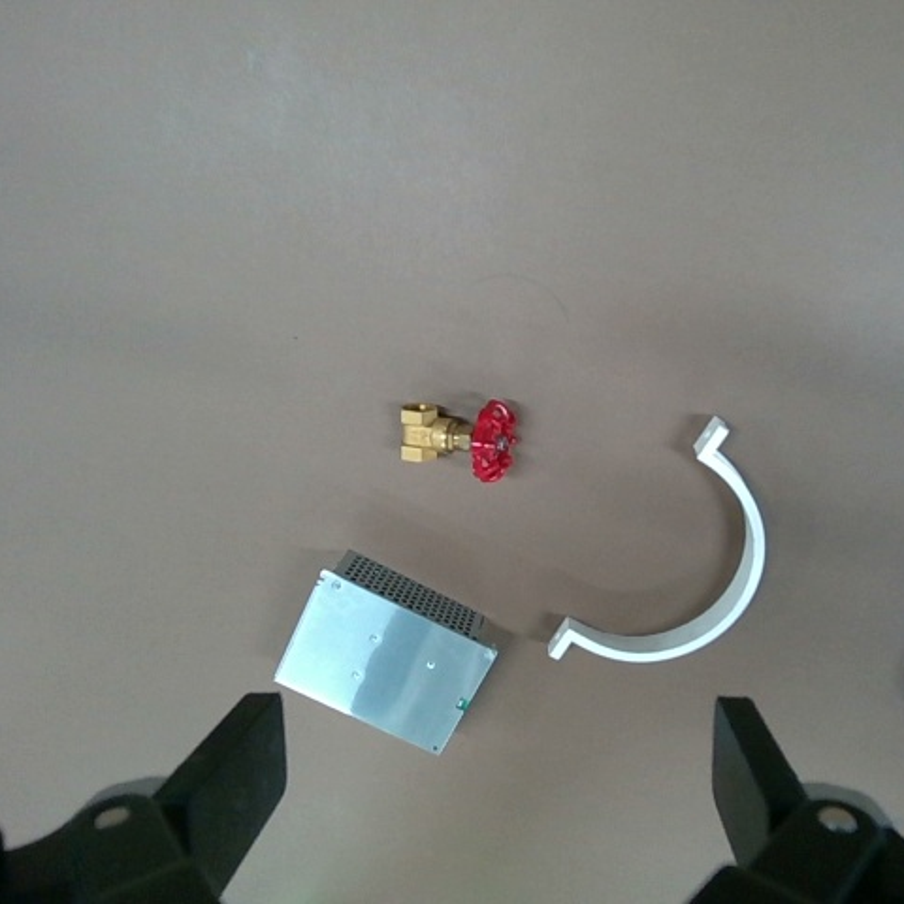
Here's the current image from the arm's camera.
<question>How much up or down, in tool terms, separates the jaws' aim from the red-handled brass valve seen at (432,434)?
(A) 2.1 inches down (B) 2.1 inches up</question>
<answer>(B)</answer>
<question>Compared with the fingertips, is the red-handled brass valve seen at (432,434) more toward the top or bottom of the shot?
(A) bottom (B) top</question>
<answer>(B)</answer>
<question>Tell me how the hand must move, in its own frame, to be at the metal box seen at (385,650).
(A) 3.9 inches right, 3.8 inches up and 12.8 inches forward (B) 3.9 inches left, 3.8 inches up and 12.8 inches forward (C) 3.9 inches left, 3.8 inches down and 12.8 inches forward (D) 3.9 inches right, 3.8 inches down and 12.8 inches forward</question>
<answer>(C)</answer>
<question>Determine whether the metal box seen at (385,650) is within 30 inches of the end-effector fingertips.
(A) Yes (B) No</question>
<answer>(A)</answer>
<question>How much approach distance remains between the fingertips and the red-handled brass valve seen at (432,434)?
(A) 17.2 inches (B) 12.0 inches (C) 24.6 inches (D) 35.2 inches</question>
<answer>(B)</answer>
